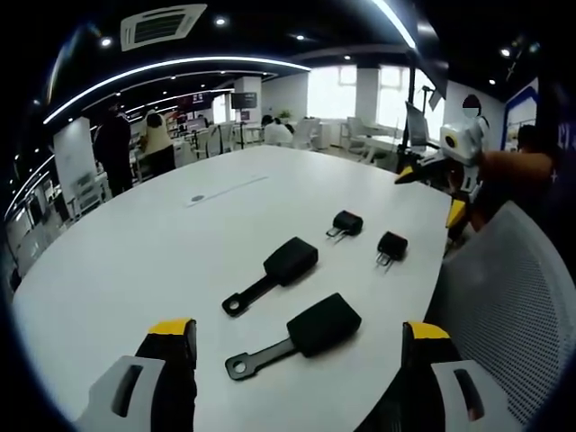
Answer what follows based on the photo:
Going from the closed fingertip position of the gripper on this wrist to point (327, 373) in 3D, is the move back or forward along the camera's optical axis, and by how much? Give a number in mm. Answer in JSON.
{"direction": "forward", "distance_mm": 48}

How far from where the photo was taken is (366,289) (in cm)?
25.8

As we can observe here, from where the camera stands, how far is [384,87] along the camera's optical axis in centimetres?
305.3

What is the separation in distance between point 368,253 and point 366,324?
14.1cm

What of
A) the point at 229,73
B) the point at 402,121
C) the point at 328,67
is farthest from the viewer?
the point at 229,73

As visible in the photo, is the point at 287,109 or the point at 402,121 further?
the point at 287,109

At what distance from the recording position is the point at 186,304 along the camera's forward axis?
0.23 m

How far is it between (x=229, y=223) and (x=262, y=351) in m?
0.28

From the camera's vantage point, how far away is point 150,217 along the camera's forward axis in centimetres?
42.5

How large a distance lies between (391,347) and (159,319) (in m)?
0.32

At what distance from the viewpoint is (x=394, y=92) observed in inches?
116.54

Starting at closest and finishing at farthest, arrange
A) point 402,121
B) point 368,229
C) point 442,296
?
1. point 442,296
2. point 368,229
3. point 402,121

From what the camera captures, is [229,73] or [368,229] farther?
[229,73]

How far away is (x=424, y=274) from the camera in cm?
27.3

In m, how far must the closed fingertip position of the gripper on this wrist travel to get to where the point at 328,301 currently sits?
0.10

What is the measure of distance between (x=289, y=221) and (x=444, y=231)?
15.22 inches

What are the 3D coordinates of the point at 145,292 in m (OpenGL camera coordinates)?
(-0.253, -0.105, -0.233)

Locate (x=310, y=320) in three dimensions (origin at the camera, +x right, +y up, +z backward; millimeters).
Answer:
(16, -100, -193)

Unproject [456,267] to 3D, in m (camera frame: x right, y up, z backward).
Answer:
(0.276, -0.066, -0.237)

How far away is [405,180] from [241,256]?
338 mm

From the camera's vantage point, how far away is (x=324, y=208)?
1.471 ft

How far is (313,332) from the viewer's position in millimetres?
181

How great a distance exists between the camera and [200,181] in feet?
2.03

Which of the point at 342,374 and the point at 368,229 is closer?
the point at 342,374

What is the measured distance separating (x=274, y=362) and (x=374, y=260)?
0.23m

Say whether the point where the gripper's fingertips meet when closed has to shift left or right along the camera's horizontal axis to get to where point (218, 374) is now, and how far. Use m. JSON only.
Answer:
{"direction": "left", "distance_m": 0.091}

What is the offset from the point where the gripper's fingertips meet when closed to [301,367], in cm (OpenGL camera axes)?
(0.2, -9.4, -5.5)
